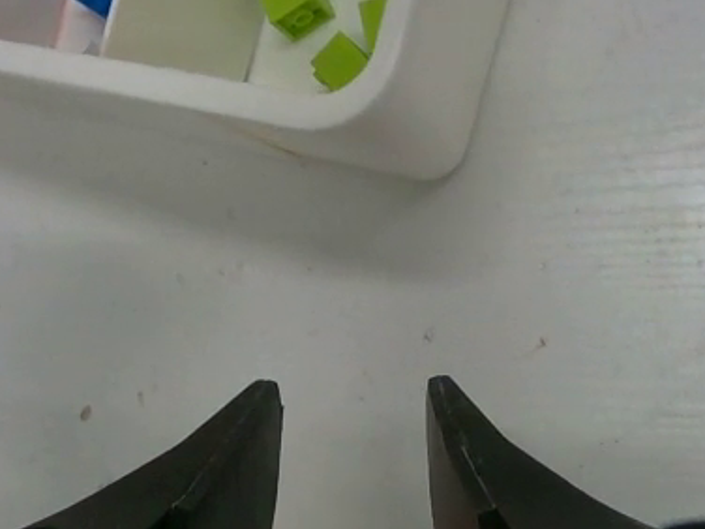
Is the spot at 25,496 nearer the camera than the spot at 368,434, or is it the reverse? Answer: the spot at 368,434
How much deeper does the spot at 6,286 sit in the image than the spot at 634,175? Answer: about 8.5 cm
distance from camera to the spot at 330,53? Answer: about 21.6 cm
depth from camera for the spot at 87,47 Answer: about 27.4 cm
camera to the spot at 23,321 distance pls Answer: about 27.9 cm
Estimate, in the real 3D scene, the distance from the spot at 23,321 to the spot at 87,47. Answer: about 10.3 cm
